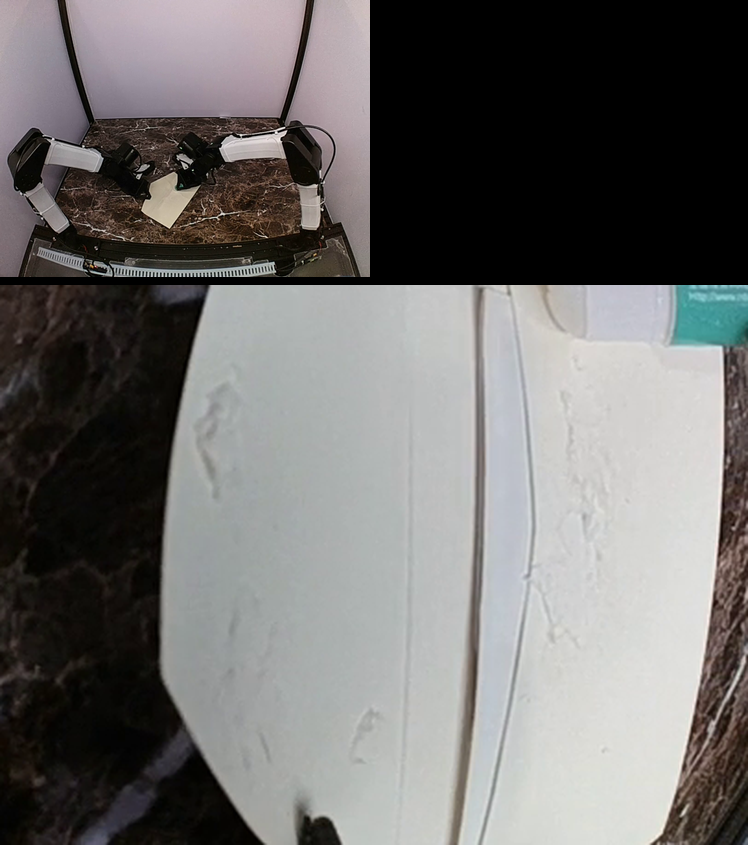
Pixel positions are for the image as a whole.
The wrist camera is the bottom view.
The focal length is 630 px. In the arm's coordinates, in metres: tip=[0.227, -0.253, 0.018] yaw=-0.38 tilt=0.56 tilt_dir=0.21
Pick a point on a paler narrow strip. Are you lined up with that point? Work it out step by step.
Paler narrow strip: at (505, 598)
Spot straight below the gripper: (285, 826)
Gap right in the picture ~ 0.044 m
Gap up in the picture ~ 0.035 m
Picture right, in the arm's axes = (cos(yaw), sin(yaw)) = (cos(-0.38), sin(-0.38)) = (0.929, -0.371)
Picture up, in the arm's axes = (-sin(yaw), cos(yaw)) = (0.371, 0.929)
Move = gap right * picture right + gap up * picture up = 0.044 * (0.929, -0.371) + 0.035 * (0.371, 0.929) = (0.054, 0.016) m
New position = tip + move = (0.227, -0.253) + (0.054, 0.016) = (0.281, -0.237) m
Distance to move = sqrt(0.054**2 + 0.016**2) = 0.056 m
Lined up (within 0.02 m)? 0.056 >= 0.02, so no
